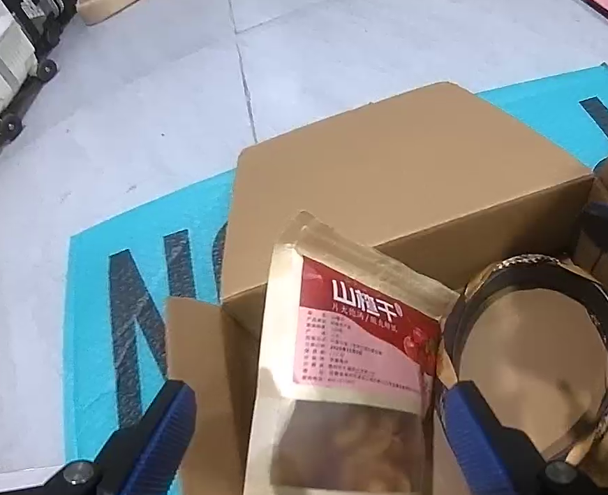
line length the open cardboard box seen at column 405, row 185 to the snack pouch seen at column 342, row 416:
148 mm
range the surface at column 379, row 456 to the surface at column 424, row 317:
98 mm
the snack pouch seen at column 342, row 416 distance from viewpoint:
180 mm
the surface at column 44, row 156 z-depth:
629 mm
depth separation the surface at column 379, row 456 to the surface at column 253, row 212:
124 mm
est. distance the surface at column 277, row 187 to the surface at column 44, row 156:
532 mm
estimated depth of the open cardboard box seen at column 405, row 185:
263 mm
